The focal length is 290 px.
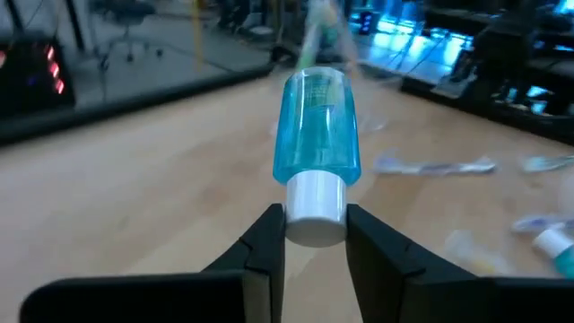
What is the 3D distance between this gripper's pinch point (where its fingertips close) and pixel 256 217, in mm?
169

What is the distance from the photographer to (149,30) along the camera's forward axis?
3693 millimetres

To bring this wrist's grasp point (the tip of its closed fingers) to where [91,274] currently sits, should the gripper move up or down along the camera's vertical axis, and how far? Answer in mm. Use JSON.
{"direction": "down", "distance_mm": 57}

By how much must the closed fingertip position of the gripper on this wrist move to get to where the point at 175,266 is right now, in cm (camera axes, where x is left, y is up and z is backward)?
(9.5, -5.7, -10.5)

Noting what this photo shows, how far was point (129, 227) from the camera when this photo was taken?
238 mm

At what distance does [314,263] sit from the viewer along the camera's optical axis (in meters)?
0.237

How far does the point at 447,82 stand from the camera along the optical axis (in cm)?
61.3

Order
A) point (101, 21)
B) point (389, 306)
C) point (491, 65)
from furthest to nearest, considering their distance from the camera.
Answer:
1. point (101, 21)
2. point (491, 65)
3. point (389, 306)

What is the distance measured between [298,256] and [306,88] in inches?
6.17

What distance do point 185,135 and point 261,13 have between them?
4256mm

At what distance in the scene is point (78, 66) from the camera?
8.702ft

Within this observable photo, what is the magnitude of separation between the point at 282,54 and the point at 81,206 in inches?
20.89

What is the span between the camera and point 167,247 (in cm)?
22.8

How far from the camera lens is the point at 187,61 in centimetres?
325.6

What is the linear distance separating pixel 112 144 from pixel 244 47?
418.0cm

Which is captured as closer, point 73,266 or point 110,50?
point 73,266

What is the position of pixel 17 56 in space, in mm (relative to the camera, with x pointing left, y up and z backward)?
(1678, 664, -1777)

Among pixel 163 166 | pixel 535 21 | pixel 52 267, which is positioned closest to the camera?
pixel 52 267

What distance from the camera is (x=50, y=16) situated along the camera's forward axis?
2.527m

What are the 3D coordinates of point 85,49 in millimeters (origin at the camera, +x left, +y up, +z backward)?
(2039, 1149, -2875)

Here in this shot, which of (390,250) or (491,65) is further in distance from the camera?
(491,65)

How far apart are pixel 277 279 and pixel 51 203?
0.268 metres

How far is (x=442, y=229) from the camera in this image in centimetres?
29.6

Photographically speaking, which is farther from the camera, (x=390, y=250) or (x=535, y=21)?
(x=535, y=21)

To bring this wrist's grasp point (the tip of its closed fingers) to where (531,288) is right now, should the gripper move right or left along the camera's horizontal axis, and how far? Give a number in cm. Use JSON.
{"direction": "right", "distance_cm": 1.9}

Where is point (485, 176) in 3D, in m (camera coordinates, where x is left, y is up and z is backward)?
(-0.275, -0.016, -0.403)

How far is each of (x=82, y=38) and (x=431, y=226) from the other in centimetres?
354.4
